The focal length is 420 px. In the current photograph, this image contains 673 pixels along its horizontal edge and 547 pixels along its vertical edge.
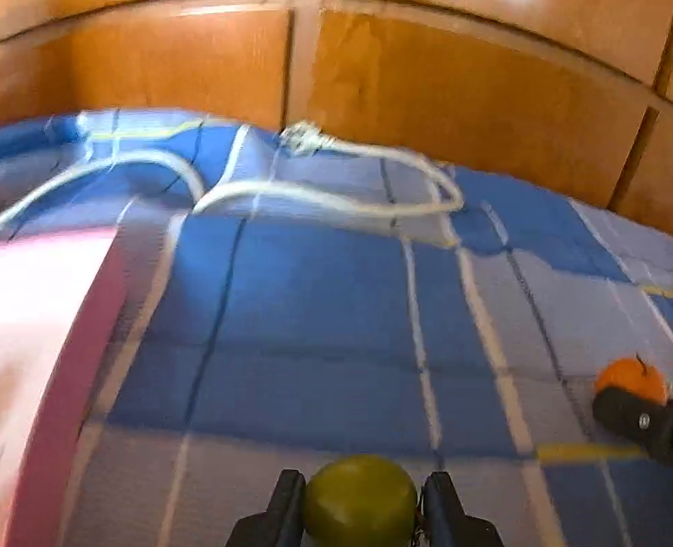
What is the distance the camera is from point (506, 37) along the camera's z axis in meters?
0.344

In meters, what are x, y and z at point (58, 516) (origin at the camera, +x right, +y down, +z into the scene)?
(-0.094, 0.071, 0.097)

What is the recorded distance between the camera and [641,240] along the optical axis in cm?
37.1

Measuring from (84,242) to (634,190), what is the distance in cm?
55.4

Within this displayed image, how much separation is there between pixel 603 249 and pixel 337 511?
0.346 m

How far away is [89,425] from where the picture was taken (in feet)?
0.438

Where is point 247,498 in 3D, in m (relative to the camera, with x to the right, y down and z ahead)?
(-0.031, 0.072, 0.121)

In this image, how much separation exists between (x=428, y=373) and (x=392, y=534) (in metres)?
0.096

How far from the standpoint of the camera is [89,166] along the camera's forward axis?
0.322m

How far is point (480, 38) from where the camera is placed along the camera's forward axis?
0.347 meters

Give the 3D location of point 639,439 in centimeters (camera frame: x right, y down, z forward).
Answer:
(11.7, 5.7, 12.0)

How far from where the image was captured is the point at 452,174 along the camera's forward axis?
1.238ft

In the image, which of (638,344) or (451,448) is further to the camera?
(638,344)

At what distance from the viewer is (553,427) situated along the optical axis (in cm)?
16.1

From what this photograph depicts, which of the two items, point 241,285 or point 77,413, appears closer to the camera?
point 77,413

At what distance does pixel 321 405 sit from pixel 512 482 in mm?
82

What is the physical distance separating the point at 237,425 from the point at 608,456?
0.164 metres

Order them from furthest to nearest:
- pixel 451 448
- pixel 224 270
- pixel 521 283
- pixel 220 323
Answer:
1. pixel 521 283
2. pixel 224 270
3. pixel 220 323
4. pixel 451 448

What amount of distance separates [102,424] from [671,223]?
64.5 centimetres

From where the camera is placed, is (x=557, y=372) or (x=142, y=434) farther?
(x=557, y=372)

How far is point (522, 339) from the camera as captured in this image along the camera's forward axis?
0.209 metres

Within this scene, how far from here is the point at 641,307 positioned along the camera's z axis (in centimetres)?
26.1

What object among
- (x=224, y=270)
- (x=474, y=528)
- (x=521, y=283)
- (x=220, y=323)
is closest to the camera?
(x=474, y=528)
